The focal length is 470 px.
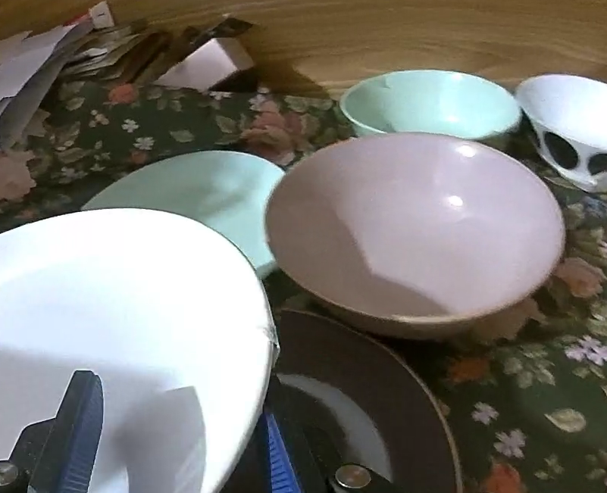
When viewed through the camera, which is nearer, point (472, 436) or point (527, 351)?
point (472, 436)

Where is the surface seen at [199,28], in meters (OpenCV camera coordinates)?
(-0.088, -0.209, 0.406)

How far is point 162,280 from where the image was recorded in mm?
145

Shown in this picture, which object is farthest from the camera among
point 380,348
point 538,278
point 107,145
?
point 107,145

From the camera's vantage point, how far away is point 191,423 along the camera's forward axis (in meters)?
0.110

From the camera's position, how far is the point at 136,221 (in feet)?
0.526

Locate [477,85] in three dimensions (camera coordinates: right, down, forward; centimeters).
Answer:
(15.9, -13.7, 37.4)

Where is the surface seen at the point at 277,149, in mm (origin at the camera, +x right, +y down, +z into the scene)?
(-20, -82, 393)

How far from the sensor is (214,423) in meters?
0.106

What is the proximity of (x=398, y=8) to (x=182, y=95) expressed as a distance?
0.206m

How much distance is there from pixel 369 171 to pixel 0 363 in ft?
0.764

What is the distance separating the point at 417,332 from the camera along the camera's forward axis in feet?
0.624

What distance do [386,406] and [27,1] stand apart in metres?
0.497

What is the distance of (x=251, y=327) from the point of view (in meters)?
0.121

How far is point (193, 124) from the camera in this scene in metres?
0.354

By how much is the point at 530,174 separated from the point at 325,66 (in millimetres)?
242

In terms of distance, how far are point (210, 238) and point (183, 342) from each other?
1.39 inches

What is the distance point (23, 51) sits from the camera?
31.6cm

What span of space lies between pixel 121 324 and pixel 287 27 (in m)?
0.346

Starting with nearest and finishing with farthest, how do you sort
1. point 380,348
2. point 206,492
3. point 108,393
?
point 206,492, point 108,393, point 380,348

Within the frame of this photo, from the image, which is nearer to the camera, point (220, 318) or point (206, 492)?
point (206, 492)

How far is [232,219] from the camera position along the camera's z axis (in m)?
0.331

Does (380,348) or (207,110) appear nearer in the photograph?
(380,348)
